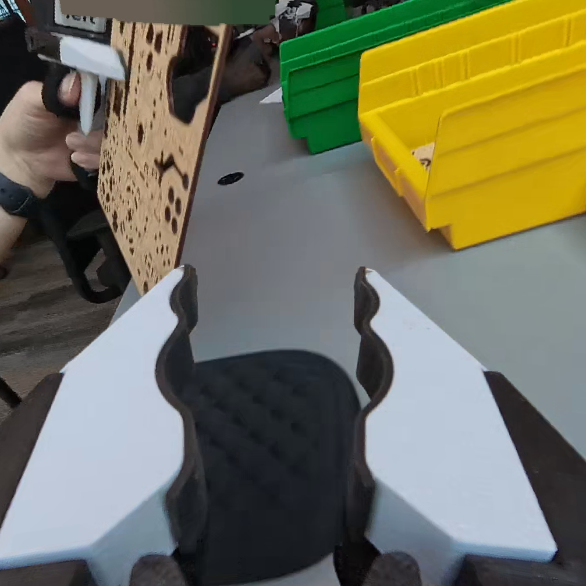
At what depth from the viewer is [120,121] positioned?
30.5 centimetres

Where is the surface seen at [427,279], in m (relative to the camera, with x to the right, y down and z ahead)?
(0.090, -0.008, 0.320)

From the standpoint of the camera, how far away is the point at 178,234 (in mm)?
239

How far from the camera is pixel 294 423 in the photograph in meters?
0.230

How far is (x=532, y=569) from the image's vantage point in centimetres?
6.0

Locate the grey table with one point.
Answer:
[419,294]

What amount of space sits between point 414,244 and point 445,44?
0.209m

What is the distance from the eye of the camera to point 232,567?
188mm

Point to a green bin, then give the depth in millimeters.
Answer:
(328, 77), 529 millimeters

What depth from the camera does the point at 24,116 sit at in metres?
0.368

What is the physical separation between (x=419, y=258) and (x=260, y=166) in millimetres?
326

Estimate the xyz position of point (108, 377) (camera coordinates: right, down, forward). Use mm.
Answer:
(-36, 17, 90)

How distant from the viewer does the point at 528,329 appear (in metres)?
0.260

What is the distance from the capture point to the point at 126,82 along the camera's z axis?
0.944 ft
